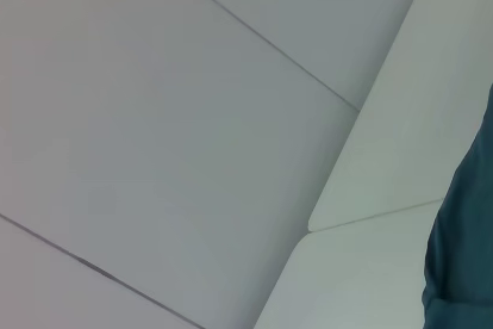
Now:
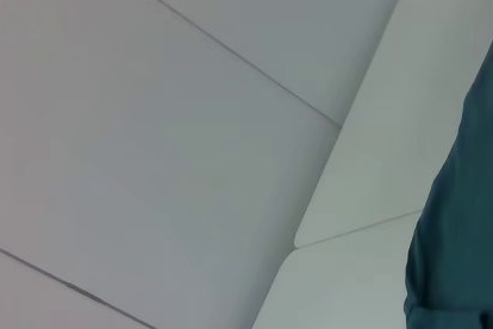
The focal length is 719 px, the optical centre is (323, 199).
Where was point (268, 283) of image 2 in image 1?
[280, 265]
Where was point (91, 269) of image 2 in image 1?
[103, 245]
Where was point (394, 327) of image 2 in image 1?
[410, 316]
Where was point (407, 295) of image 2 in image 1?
[426, 285]
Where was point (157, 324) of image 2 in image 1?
[168, 303]
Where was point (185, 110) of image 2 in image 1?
[202, 88]
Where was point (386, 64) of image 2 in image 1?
[407, 49]
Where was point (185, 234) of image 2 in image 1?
[198, 213]
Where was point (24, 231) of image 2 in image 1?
[38, 205]
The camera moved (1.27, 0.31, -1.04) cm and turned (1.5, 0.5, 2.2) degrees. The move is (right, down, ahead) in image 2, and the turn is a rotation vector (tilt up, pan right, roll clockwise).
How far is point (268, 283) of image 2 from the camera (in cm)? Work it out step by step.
Same point in image 1: (280, 265)
Lens distortion: small
Corrected for the turn = (280, 265) rotated by (-1.5, -0.5, -2.2) degrees = (277, 286)
Disparity in x = 277 − 268 = 9 px, too small to triangulate
Depth by eye ≈ 101.4 cm
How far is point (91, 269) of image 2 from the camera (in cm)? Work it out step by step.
Same point in image 1: (103, 245)
Lens distortion: small
Corrected for the turn = (103, 245) rotated by (-1.5, -0.5, -2.2) degrees = (98, 273)
Disparity in x = 98 − 91 = 7 px, too small to triangulate
Depth by eye ≈ 90.8 cm
